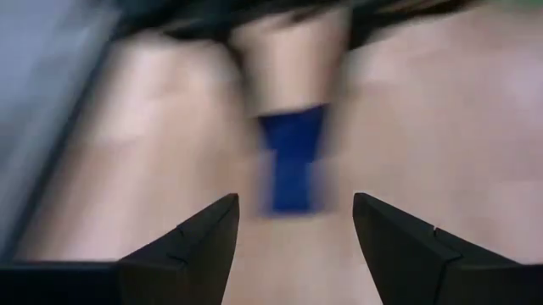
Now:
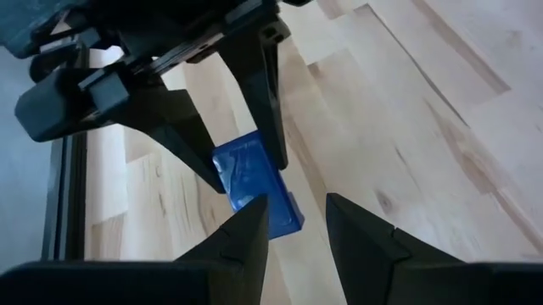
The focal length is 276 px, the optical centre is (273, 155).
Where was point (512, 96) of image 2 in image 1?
[518, 187]
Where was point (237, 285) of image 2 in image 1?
on the gripper
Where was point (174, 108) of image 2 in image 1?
moved
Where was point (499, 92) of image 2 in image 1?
[508, 180]
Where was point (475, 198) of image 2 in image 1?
hidden
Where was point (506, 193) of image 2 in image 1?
hidden
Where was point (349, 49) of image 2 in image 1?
[392, 89]
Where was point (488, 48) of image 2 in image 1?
[510, 139]
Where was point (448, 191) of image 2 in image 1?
hidden
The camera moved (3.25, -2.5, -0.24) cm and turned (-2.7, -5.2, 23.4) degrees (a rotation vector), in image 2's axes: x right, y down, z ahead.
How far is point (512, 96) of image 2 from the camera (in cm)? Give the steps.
In image 1: (518, 187)
Lens distortion: small
With the camera's turn undone = (518, 187) rotated by (2.7, 5.2, -23.4) degrees = (556, 62)
Disparity in x = 556 - 512 = 44 px
Pixels from centre = 556 - 273 = 283 px
Depth = (focal length · move right - pixels from centre · move ahead) / disparity = (276 · 3.25 - 283 · (-0.24)) / 44 = (897 - (-67.92)) / 44 = 964.92 / 44 = 21.9 cm
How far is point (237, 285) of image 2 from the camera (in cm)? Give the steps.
In image 1: it moves with the camera, so can't triangulate
Depth by eye ≈ 5.5 cm
